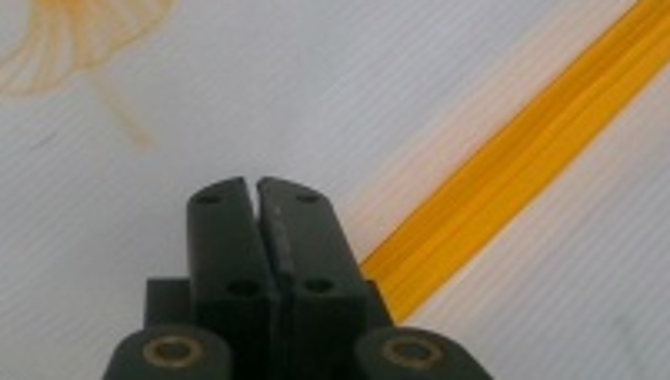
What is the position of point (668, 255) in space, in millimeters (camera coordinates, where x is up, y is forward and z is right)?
(-11, 122, 50)

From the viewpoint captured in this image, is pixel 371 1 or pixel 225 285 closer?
pixel 225 285

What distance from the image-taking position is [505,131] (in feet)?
0.418

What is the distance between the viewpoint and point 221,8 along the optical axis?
0.418 ft

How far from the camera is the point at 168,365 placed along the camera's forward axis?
0.063 m

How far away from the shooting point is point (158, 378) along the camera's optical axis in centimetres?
6.1

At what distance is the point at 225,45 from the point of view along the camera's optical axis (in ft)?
0.412

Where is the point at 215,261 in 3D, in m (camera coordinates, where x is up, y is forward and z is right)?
(-0.008, 0.077, -0.013)

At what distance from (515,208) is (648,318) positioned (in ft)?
0.084

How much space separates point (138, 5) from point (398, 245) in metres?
0.061

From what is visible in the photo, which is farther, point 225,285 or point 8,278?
point 8,278

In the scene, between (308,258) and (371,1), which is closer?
(308,258)

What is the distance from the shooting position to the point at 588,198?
0.407ft

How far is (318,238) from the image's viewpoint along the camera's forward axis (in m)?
0.083

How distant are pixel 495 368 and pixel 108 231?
64 mm

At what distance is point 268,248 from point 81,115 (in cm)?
5.2

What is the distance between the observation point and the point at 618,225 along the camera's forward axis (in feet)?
0.403

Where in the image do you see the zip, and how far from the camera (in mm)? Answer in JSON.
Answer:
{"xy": [568, 95], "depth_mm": 130}
